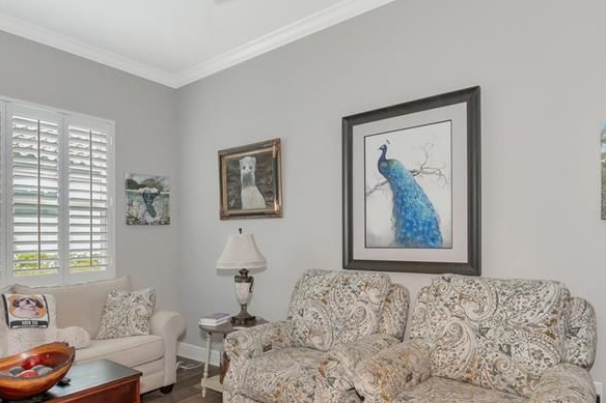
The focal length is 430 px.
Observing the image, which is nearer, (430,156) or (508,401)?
(508,401)

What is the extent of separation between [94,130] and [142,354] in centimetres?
207

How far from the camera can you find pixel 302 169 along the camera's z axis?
11.8ft

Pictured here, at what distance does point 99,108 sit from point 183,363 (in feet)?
8.46

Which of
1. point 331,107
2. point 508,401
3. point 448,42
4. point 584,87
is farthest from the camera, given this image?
point 331,107

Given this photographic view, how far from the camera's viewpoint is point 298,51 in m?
3.66

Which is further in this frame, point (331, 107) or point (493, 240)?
point (331, 107)

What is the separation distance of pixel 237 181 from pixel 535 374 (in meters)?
2.73

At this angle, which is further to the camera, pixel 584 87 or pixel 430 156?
pixel 430 156

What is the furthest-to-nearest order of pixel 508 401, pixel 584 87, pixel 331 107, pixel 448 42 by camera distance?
pixel 331 107 > pixel 448 42 > pixel 584 87 > pixel 508 401

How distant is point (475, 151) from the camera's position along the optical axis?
2750mm

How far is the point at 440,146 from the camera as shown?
289cm

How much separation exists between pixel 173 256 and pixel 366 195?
90.6 inches

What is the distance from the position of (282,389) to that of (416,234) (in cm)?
133

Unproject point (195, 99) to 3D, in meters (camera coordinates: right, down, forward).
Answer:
(-1.14, -1.05, 4.42)

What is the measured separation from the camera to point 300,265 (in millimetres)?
3567

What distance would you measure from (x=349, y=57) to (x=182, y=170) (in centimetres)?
215

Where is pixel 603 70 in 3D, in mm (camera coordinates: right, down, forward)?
(1548, -675, 2426)

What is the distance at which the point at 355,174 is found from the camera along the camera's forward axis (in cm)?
325

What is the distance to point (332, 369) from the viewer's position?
7.37ft

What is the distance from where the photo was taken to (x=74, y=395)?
80.2 inches

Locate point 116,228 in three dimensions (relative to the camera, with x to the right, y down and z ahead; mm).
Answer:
(-1779, 260, 3910)

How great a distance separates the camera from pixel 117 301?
3.39 meters
